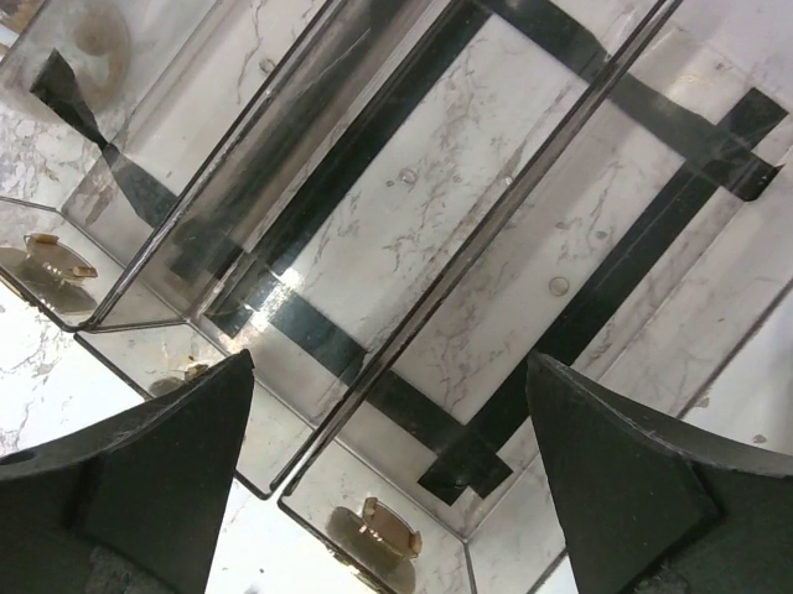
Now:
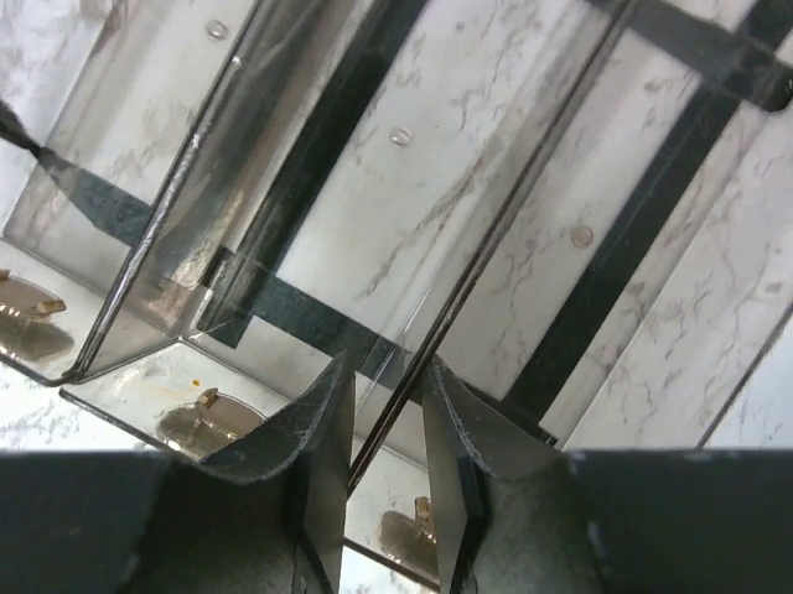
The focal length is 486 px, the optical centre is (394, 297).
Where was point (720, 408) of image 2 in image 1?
hidden
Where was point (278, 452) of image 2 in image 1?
on the gripper
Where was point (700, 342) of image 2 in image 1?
hidden
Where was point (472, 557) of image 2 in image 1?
on the gripper
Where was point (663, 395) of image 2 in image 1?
hidden
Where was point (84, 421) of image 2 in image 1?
hidden
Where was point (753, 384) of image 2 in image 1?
hidden
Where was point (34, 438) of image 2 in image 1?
hidden
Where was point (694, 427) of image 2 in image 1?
hidden
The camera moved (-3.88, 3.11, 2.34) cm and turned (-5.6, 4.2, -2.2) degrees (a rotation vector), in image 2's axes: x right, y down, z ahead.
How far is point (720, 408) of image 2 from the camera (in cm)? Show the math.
In image 1: hidden, so can't triangulate
Depth by eye ~ 19.2 cm
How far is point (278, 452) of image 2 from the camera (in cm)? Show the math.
In image 1: it moves with the camera, so can't triangulate
Depth by eye ~ 7.8 cm
